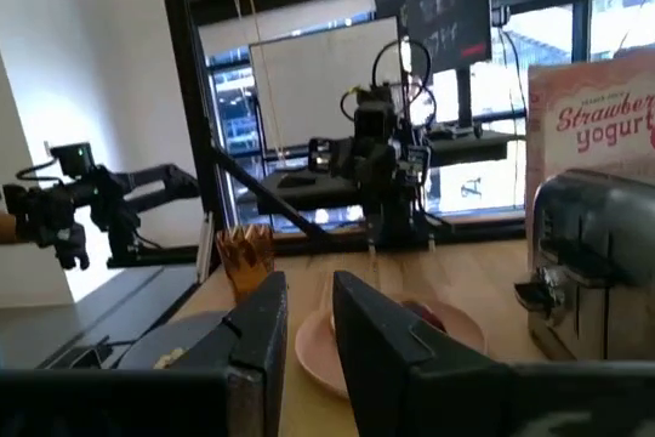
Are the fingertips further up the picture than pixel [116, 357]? Yes.
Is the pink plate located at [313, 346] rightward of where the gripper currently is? Yes.
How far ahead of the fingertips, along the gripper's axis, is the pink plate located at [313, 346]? Approximately 10.7in.
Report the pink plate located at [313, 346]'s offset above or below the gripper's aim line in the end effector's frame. 9.3in down.
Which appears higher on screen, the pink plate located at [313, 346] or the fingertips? The fingertips.
